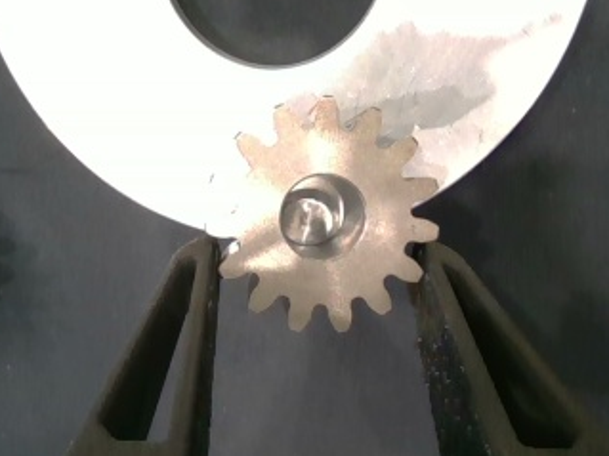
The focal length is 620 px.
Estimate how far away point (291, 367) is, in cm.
19.1
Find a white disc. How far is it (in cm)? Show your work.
Location: (144, 102)
Edges: (20, 82), (545, 82)
Size in the image = 545 - 20 = 525 px
Physical size ≈ 12.4 cm
Depth = focal length * physical size / size in the image = 620 * 12.4 / 525 = 14.6 cm
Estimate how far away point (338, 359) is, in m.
0.19
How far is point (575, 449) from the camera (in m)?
0.08
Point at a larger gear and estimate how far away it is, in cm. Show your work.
Location: (323, 226)
Edges: (240, 204), (435, 230)
Size in the image = sqrt((435 - 240)^2 + (230 - 204)^2) = 197 px
Physical size ≈ 3.6 cm
Depth = focal length * physical size / size in the image = 620 * 3.6 / 197 = 11.3 cm
